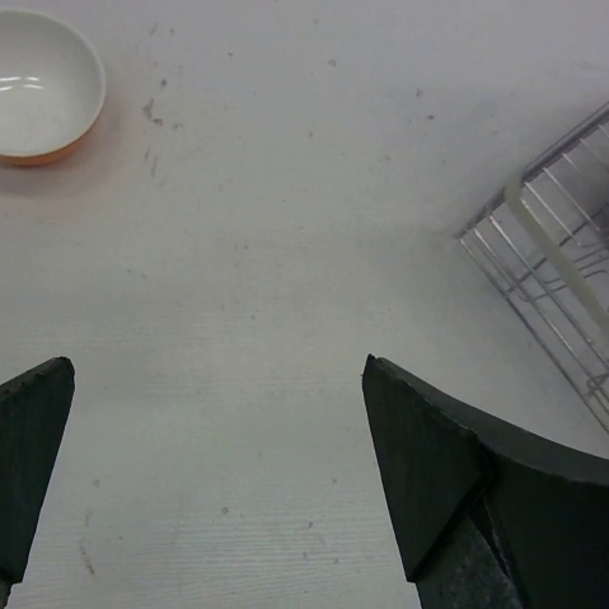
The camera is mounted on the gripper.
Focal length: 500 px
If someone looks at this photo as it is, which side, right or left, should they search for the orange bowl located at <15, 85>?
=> left
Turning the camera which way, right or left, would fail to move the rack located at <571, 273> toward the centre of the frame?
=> left
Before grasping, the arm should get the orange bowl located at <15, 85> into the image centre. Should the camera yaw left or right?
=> left
